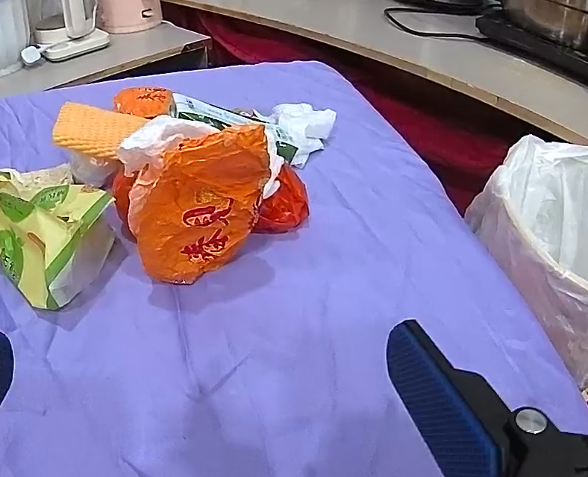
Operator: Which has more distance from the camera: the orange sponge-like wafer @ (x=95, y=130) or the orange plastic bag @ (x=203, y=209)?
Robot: The orange sponge-like wafer is more distant.
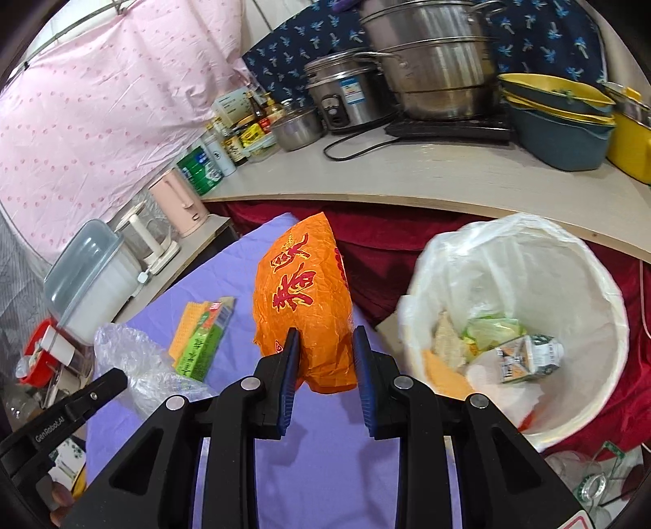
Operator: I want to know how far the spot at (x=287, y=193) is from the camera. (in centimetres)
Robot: Approximately 53 centimetres.
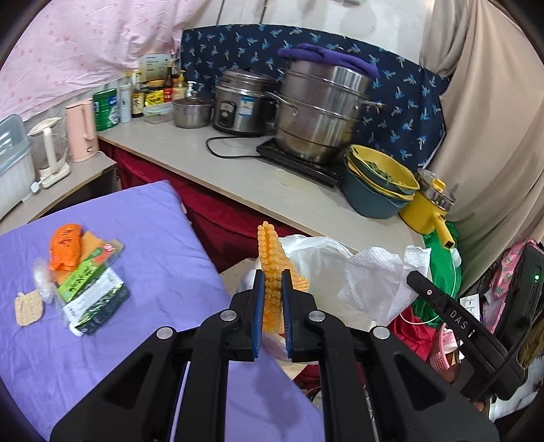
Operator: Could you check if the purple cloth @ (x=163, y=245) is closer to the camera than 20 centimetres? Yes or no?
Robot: no
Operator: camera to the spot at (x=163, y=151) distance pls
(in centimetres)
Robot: I'd say 59 centimetres.
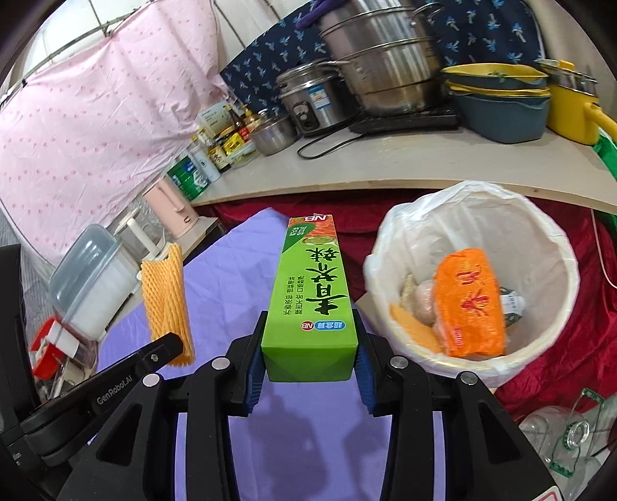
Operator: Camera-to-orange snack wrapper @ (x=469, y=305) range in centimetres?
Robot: Looks like 22 centimetres.
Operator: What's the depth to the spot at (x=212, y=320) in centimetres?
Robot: Looks like 36 centimetres.
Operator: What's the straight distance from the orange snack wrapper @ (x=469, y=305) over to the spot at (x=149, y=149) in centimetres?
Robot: Straight line: 123 centimetres.
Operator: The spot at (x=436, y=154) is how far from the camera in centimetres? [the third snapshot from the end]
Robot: Around 41 centimetres.
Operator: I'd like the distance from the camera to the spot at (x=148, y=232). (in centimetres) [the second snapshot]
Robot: Somewhere near 65 centimetres.
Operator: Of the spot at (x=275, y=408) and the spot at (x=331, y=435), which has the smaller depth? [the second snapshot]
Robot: The spot at (x=275, y=408).
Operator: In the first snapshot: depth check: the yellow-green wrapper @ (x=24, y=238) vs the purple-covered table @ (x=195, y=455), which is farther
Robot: Probably the yellow-green wrapper.
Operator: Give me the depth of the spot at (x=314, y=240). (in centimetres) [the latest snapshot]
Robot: It's about 16 centimetres away.
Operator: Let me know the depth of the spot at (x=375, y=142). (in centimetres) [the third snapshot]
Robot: Looks like 79 centimetres.
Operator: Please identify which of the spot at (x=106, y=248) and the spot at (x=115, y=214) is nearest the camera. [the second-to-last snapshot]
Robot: The spot at (x=106, y=248) is the nearer one.
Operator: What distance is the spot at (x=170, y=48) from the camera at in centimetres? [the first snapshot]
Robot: The camera is 82 centimetres from the spot at (x=170, y=48).
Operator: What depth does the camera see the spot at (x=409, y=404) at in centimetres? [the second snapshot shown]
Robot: Estimated at 7 centimetres.
